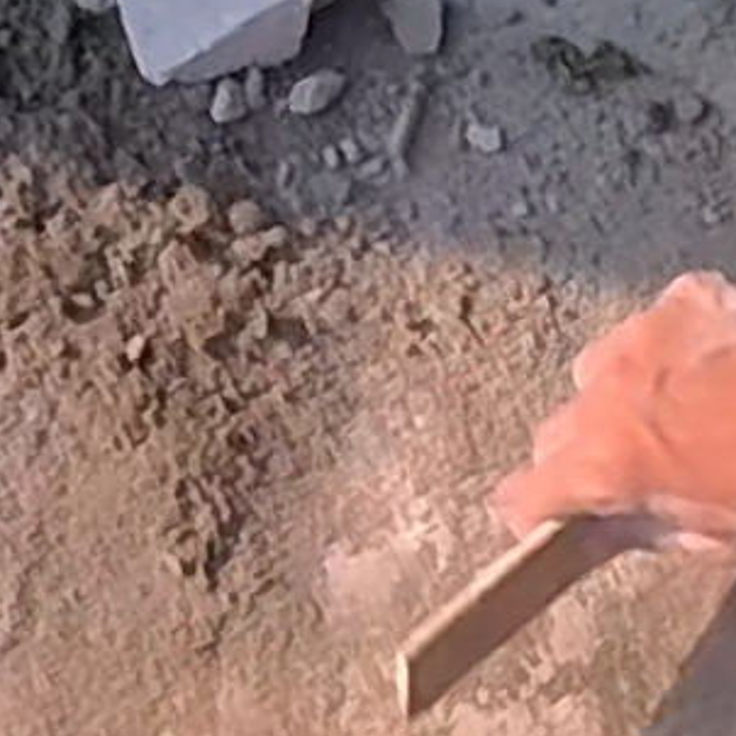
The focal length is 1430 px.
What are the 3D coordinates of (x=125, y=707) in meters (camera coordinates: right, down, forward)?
(-0.095, 0.132, 0.583)

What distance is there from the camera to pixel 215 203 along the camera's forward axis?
0.601 meters

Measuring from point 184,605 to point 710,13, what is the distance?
0.340m

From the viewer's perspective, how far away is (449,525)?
23.06 inches

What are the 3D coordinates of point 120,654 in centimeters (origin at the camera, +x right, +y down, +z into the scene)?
(-9.7, 11.2, 58.4)

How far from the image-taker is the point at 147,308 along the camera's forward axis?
1.954 feet

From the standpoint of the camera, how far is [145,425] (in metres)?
0.590

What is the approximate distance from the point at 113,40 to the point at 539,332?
0.224m

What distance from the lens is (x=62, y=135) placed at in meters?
0.608

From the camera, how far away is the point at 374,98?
0.614m

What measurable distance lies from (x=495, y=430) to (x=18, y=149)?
0.232m

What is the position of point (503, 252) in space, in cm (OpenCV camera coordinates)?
(5.7, -4.9, 60.2)

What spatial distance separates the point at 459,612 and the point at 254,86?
0.266 metres

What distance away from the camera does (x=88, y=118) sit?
61.1cm

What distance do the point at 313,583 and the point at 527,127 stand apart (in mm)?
212

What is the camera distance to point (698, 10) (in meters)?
0.622

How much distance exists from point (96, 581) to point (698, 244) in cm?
28.4

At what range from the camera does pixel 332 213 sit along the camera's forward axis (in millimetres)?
604
